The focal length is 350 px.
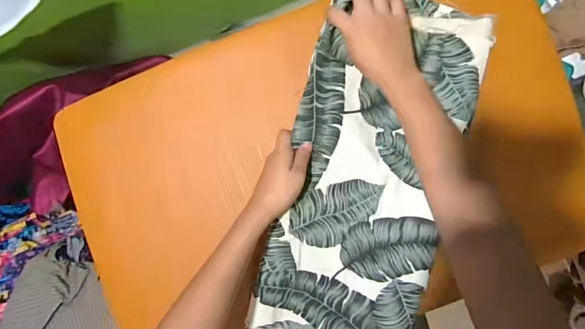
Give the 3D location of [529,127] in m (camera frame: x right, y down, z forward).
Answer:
(0.384, -0.060, 0.551)

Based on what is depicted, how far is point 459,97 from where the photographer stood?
1.575ft

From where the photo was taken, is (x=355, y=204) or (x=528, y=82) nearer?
(x=355, y=204)

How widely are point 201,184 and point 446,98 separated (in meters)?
0.433

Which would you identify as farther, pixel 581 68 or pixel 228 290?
pixel 581 68

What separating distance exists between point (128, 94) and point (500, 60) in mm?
597

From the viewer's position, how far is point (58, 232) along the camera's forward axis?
0.846 m

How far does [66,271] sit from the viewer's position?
0.726 metres

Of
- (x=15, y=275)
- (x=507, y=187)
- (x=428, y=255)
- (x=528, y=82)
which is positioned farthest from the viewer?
(x=15, y=275)

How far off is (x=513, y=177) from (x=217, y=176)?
1.710 feet

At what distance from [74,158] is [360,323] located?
0.491 m

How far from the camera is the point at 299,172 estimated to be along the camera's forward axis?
0.434 metres

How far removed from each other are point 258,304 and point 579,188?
1.667 ft

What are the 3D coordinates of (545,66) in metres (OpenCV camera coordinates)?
(0.380, -0.146, 0.511)

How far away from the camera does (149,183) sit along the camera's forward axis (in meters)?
0.605

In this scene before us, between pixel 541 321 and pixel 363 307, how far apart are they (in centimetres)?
27.1

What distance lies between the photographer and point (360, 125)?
0.486 m

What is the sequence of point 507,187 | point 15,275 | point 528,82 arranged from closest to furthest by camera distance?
point 528,82, point 507,187, point 15,275

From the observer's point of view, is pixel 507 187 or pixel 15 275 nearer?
pixel 507 187

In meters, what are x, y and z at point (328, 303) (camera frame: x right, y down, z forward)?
(0.055, 0.206, 0.512)

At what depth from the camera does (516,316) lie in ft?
0.878

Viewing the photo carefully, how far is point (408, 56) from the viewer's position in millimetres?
393

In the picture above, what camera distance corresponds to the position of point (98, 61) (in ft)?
3.687
